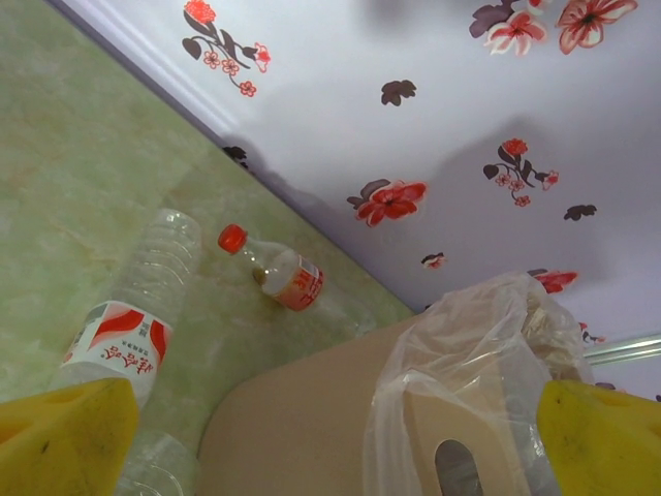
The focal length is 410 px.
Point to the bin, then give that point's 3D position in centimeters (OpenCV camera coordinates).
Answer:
(310, 424), at (-1.4, 12.5, 28.6)

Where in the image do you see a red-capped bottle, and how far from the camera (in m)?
(274, 271), 0.481 m

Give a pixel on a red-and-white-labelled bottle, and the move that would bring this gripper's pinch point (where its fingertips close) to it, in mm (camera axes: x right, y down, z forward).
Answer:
(129, 331), offset (-148, 31, 200)

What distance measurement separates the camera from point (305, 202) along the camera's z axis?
2.055 ft

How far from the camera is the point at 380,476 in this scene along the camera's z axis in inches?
8.43

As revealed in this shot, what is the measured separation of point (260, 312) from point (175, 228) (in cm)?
16.1

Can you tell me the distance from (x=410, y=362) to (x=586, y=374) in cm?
21.0

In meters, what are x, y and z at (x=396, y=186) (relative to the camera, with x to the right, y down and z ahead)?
(0.095, -0.089, 0.589)

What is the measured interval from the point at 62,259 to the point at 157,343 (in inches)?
4.48

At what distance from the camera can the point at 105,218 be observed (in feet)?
1.243

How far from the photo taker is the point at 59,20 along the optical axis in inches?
16.50

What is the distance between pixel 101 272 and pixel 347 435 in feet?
0.841

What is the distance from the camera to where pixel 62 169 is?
1.192 ft

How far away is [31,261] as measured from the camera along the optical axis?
318 mm

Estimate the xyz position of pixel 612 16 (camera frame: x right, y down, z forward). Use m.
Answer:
(0.281, -0.231, 0.401)

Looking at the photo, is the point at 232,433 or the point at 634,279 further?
the point at 634,279

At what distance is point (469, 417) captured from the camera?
20.0cm

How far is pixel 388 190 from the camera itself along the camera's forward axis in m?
0.597

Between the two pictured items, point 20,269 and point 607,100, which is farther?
point 607,100

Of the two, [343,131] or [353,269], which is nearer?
[343,131]
